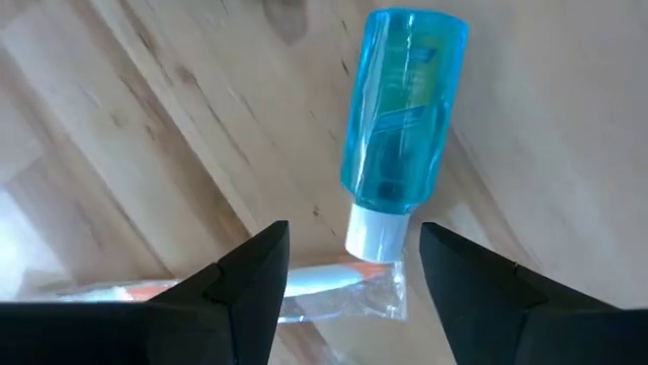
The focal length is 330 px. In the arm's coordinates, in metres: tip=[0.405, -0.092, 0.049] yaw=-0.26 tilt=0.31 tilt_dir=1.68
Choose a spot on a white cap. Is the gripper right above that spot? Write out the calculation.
White cap: at (377, 231)
Where the gripper would land: (357, 232)
Offset right in the picture: about 0.007 m
Offset up in the picture: about 0.001 m
Picture right, in the arm's axes = (cos(yaw), sin(yaw)) = (cos(-0.26), sin(-0.26)) = (0.966, -0.257)
Picture up, in the arm's axes = (-sin(yaw), cos(yaw)) = (0.257, 0.966)
Move = offset right * picture right + offset up * picture up = 0.007 * (0.966, -0.257) + 0.001 * (0.257, 0.966) = (0.007, -0.001) m
Goal = tip + move = (0.405, -0.092) + (0.007, -0.001) = (0.412, -0.093) m
Length of the move = sqrt(0.007^2 + (-0.001)^2) = 0.007 m
Lined up (within 0.02 m)? 0.007 < 0.02, so yes
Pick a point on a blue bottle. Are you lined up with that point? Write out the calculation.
Blue bottle: at (415, 39)
Where the gripper would land: (357, 232)
Offset right in the picture: about 0.020 m
Offset up in the picture: about 0.069 m
Picture right, in the arm's axes = (cos(yaw), sin(yaw)) = (cos(-0.26), sin(-0.26)) = (0.966, -0.257)
Picture up, in the arm's axes = (-sin(yaw), cos(yaw)) = (0.257, 0.966)
Move = offset right * picture right + offset up * picture up = 0.020 * (0.966, -0.257) + 0.069 * (0.257, 0.966) = (0.037, 0.062) m
Goal = tip + move = (0.405, -0.092) + (0.037, 0.062) = (0.442, -0.030) m
Length of the move = sqrt(0.037^2 + 0.062^2) = 0.072 m
Lined up (within 0.02 m)? 0.072 >= 0.02, so no
